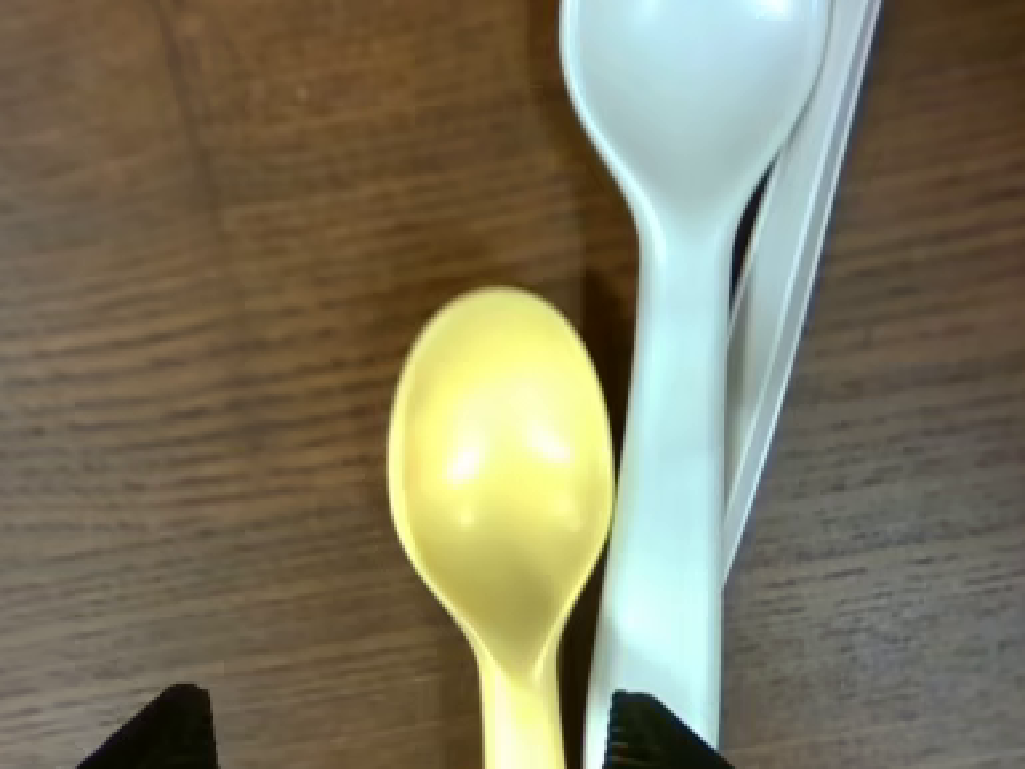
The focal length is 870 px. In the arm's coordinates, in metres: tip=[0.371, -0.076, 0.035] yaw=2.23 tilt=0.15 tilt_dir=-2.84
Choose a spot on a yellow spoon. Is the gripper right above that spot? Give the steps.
Yellow spoon: at (501, 424)
Where the gripper would land: (393, 549)
Gap right in the picture: about 0.014 m
Gap up in the picture: about 0.027 m
Picture right, in the arm's axes = (cos(yaw), sin(yaw)) = (cos(2.23), sin(2.23)) = (-0.612, 0.790)
Picture up, in the arm's axes = (-sin(yaw), cos(yaw)) = (-0.790, -0.612)
Move = gap right * picture right + gap up * picture up = 0.014 * (-0.612, 0.790) + 0.027 * (-0.790, -0.612) = (-0.030, -0.005) m
Target = tip + move = (0.371, -0.076) + (-0.030, -0.005) = (0.341, -0.081) m
Length of the move = sqrt((-0.030)^2 + (-0.005)^2) = 0.030 m
Lined up (within 0.02 m)? 0.030 >= 0.02, so no
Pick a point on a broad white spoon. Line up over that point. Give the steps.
Broad white spoon: at (696, 11)
Where the gripper would land: (393, 549)
Gap right in the picture: about 0.037 m
Gap up in the picture: about 0.077 m
Picture right, in the arm's axes = (cos(yaw), sin(yaw)) = (cos(2.23), sin(2.23)) = (-0.612, 0.790)
Picture up, in the arm's axes = (-sin(yaw), cos(yaw)) = (-0.790, -0.612)
Move = gap right * picture right + gap up * picture up = 0.037 * (-0.612, 0.790) + 0.077 * (-0.790, -0.612) = (-0.083, -0.018) m
Target = tip + move = (0.371, -0.076) + (-0.083, -0.018) = (0.288, -0.094) m
Length of the move = sqrt((-0.083)^2 + (-0.018)^2) = 0.085 m
Already lined up (within 0.02 m)? 0.085 >= 0.02, so no
